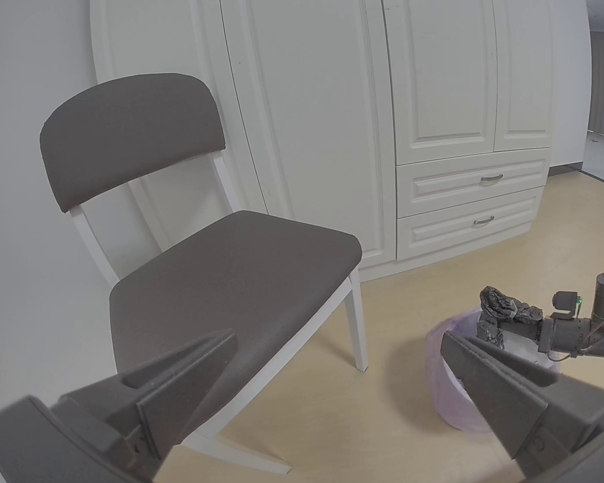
The depth of the spot at pixel (x=395, y=176) is 62.4 cm.
Straight-line distance, the spot at pixel (x=236, y=172) to the spot at pixel (x=422, y=41): 63.1 cm.
Looking through the camera, the spot at pixel (x=356, y=75) is about 47.0 cm away.
Along the camera's viewing axis, the spot at pixel (x=224, y=399) is 19.8 cm out.
Measured from the camera, the closer of the spot at pixel (x=245, y=270) and the spot at pixel (x=236, y=172) is the spot at pixel (x=245, y=270).
From the lens, the spot at pixel (x=379, y=253) is about 77.9 cm away.
Looking through the camera, the spot at pixel (x=422, y=41) is about 40.8 cm away.
